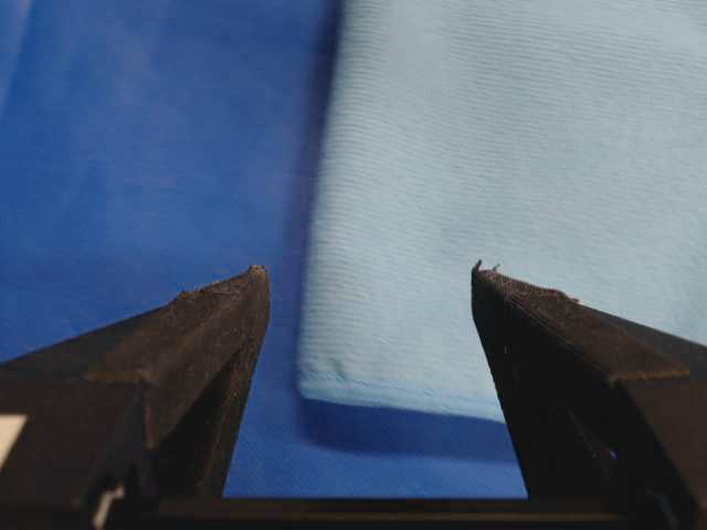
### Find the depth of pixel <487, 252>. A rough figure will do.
9 in

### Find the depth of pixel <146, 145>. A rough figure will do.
9 in

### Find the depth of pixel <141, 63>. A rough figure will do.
9 in

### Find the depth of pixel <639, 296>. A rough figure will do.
9 in

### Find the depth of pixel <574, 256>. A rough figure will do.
9 in

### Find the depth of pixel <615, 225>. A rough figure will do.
9 in

